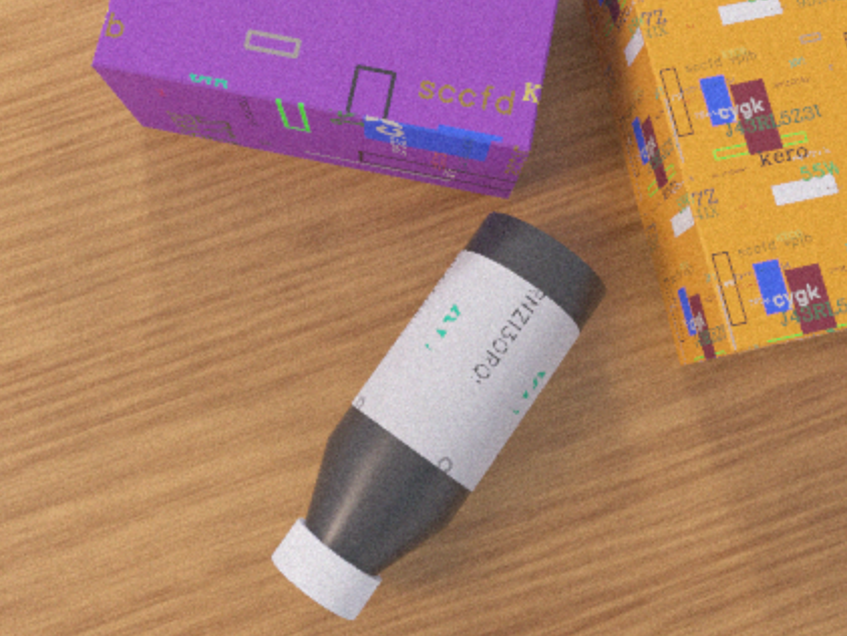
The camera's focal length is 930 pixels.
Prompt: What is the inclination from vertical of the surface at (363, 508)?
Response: around 69°

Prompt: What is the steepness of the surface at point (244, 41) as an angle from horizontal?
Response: around 0°

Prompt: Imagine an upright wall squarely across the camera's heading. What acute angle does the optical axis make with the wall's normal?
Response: around 83°

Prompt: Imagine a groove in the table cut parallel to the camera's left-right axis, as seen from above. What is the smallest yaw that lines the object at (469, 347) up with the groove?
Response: around 55°

